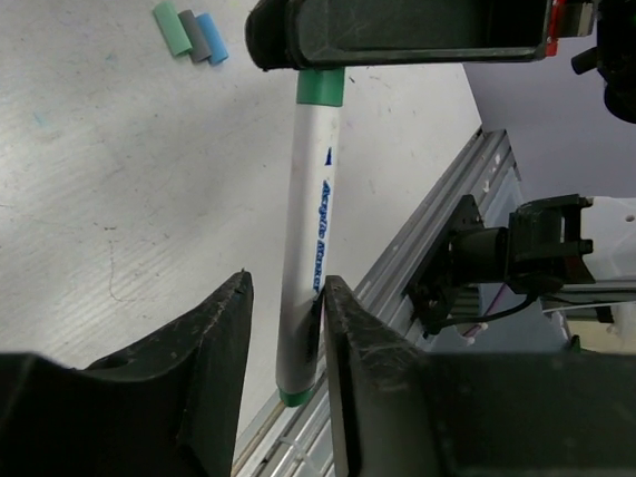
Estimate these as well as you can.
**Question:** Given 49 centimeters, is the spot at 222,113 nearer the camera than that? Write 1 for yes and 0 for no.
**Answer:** 1

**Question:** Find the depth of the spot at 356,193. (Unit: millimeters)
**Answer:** About 400 millimeters.

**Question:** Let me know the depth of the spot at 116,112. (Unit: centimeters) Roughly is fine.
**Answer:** About 24 centimeters.

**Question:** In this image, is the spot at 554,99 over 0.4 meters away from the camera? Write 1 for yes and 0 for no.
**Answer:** 1

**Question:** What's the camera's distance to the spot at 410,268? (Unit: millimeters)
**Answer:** About 459 millimeters.

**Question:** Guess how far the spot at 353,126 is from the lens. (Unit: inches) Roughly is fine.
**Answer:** About 16 inches.

